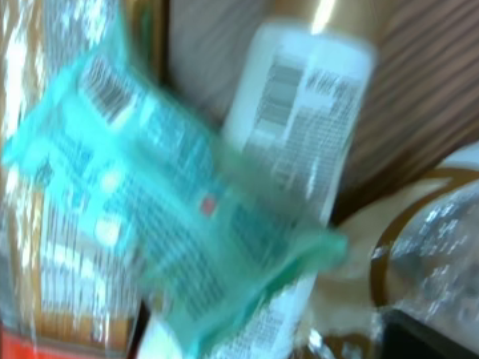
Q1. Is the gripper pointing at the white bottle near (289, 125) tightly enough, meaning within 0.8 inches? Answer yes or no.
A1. No

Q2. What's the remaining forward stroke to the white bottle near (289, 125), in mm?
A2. 83 millimetres

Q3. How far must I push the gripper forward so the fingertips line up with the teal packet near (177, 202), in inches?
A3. 2.8 inches

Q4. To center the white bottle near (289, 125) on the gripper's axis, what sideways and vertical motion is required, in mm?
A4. 38 millimetres to the right and 21 millimetres up

